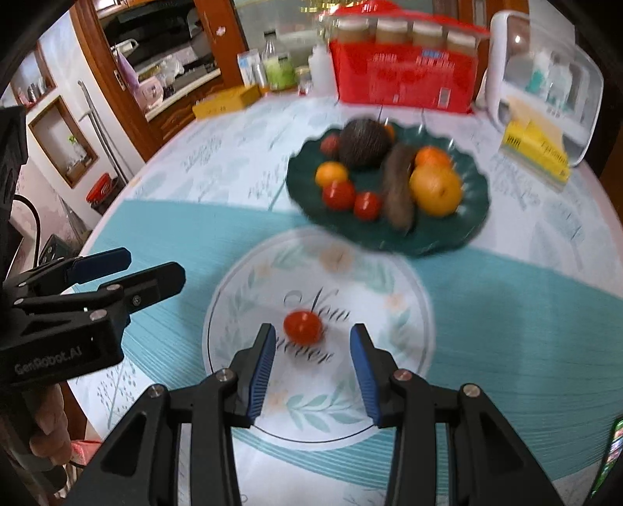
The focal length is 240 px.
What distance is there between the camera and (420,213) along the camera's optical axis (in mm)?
219

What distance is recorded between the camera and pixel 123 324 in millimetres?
70

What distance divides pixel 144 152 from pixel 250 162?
3.734ft

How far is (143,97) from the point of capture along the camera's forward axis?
0.832 meters

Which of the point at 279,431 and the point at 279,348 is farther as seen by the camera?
the point at 279,348

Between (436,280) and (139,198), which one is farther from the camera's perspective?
(139,198)

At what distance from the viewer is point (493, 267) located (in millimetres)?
183

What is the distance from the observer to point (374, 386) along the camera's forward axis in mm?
75

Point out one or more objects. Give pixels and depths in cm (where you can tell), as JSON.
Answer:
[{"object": "avocado", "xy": [364, 143], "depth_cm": 23.0}, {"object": "white dispenser box", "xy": [545, 74]}, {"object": "dark green plate", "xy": [473, 218], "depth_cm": 19.0}, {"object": "yellow box", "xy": [228, 101], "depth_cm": 47.3}, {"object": "yellow tissue pack", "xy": [535, 148]}, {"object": "loose red cherry tomato", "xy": [303, 327], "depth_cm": 16.8}]

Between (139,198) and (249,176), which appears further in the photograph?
(139,198)

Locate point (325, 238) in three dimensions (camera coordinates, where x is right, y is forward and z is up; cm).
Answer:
(1.2, 23.2, 2.8)

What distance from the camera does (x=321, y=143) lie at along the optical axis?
27.7 cm

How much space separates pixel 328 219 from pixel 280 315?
0.325 feet

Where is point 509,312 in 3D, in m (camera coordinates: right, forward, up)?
(0.179, 0.158, -0.040)

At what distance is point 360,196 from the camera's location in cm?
21.9

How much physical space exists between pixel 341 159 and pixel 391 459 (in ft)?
0.972

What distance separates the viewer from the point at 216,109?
1.636 feet

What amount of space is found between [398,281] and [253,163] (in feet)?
0.894
